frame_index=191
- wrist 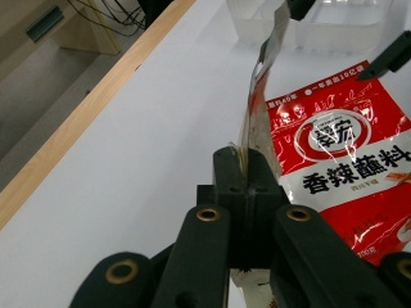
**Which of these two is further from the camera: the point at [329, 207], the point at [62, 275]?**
point at [62, 275]

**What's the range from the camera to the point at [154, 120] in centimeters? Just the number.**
42.5

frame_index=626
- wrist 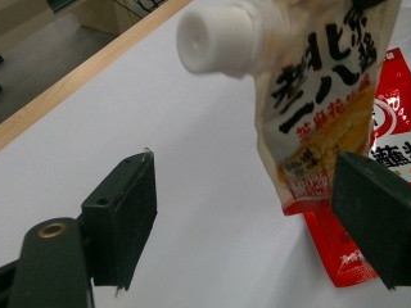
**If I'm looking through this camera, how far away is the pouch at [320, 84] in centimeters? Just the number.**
11.6

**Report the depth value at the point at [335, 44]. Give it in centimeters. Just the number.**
10.7

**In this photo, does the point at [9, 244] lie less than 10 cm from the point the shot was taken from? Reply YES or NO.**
NO

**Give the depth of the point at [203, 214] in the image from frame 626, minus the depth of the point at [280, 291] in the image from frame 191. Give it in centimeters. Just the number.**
18.6

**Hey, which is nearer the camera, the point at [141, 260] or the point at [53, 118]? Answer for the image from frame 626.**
point at [141, 260]

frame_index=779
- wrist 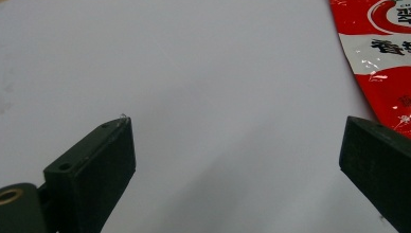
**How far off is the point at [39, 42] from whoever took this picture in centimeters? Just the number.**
24.1

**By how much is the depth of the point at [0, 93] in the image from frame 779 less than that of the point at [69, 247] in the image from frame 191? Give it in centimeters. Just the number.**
13.8

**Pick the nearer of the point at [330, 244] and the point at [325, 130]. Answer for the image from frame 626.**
point at [325, 130]

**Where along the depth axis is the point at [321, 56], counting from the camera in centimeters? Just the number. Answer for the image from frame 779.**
20.5

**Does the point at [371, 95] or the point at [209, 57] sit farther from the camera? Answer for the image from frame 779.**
point at [209, 57]

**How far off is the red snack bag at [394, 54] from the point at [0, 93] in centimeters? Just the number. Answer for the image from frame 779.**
33.9

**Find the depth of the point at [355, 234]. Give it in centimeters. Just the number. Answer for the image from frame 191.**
25.0

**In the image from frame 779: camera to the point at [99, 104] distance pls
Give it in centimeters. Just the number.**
19.0

